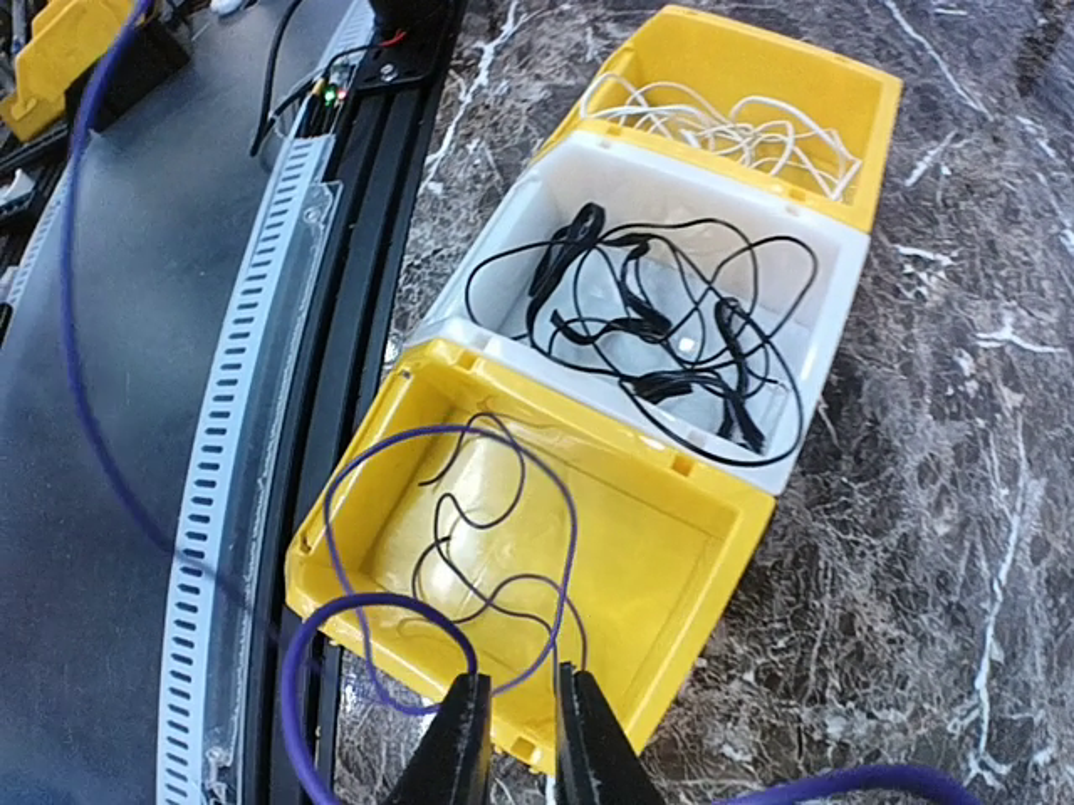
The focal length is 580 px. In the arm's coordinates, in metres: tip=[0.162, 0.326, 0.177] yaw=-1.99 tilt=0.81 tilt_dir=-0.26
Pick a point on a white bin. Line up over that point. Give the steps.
White bin: at (640, 185)
Where the gripper would land: (583, 639)
Error right in the picture ≈ 0.037 m
Error up in the picture ≈ 0.194 m
Picture right, in the arm's axes = (cos(yaw), sin(yaw)) = (cos(-1.99), sin(-1.99)) = (-0.407, -0.913)
Picture up, in the arm's axes = (-sin(yaw), cos(yaw)) = (0.913, -0.407)
Move = error right × picture right + error up × picture up = 0.037 × (-0.407, -0.913) + 0.194 × (0.913, -0.407) = (0.162, -0.113) m
New position = tip + move = (0.162, 0.326) + (0.162, -0.113) = (0.324, 0.213) m
Length of the move = √(0.162² + (-0.113)²) = 0.198 m
Lined up already (within 0.02 m)? 0.198 ≥ 0.02, so no
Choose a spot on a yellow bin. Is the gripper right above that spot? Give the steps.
Yellow bin: at (668, 527)
Where the gripper would land: (583, 639)
Error right in the picture ≈ 0.041 m
Error up in the picture ≈ 0.051 m
Picture right, in the arm's axes = (cos(yaw), sin(yaw)) = (cos(-1.99), sin(-1.99)) = (-0.407, -0.913)
Picture up, in the arm's axes = (-sin(yaw), cos(yaw)) = (0.913, -0.407)
Move = error right × picture right + error up × picture up = 0.041 × (-0.407, -0.913) + 0.051 × (0.913, -0.407) = (0.030, -0.058) m
New position = tip + move = (0.162, 0.326) + (0.030, -0.058) = (0.192, 0.268) m
Length of the move = √(0.030² + (-0.058)²) = 0.065 m
Lined up (within 0.02 m)? 0.065 ≥ 0.02, so no
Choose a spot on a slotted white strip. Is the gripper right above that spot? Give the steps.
Slotted white strip: at (198, 537)
Where the gripper would land: (583, 639)
Error right in the picture ≈ -0.225 m
Error up in the picture ≈ 0.044 m
Picture right, in the arm's axes = (cos(yaw), sin(yaw)) = (cos(-1.99), sin(-1.99)) = (-0.407, -0.913)
Picture up, in the arm's axes = (-sin(yaw), cos(yaw)) = (0.913, -0.407)
Move = error right × picture right + error up × picture up = -0.225 × (-0.407, -0.913) + 0.044 × (0.913, -0.407) = (0.132, 0.188) m
New position = tip + move = (0.162, 0.326) + (0.132, 0.188) = (0.294, 0.514) m
Length of the move = √(0.132² + 0.188²) = 0.230 m
Lined up (within 0.02 m)? 0.230 ≥ 0.02, so no
